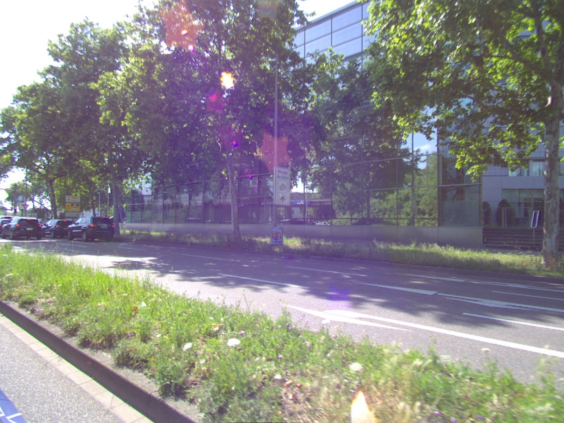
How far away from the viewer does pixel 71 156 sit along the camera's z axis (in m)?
29.2

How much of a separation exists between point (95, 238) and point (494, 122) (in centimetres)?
2397

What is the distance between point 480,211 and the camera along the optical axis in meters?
20.8

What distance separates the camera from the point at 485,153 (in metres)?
14.4

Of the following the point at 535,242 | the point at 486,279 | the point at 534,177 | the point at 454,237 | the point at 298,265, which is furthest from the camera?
the point at 534,177

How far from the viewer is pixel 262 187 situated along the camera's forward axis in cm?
3791

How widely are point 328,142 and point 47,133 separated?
69.9ft

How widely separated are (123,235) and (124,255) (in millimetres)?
17676

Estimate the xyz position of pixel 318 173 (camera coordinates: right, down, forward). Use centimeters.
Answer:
(356, -358, 3431)

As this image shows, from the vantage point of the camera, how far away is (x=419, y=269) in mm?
12112

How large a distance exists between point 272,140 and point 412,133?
746 cm

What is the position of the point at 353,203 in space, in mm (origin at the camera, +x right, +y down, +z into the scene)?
(11818, -1216, 59183)

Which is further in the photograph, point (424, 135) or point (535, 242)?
point (535, 242)

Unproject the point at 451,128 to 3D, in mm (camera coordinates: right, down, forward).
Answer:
(7202, -3439, 15335)

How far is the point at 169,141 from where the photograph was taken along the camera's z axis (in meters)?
20.8

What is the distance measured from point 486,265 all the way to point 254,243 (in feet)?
35.2

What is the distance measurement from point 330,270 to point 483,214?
1373 centimetres

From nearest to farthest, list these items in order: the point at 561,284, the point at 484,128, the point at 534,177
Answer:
the point at 561,284, the point at 484,128, the point at 534,177

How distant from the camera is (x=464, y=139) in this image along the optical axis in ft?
50.0

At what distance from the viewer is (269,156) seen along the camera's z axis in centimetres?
2408

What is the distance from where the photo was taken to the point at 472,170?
1602 centimetres

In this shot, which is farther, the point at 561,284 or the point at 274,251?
the point at 274,251

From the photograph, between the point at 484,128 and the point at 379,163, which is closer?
the point at 484,128
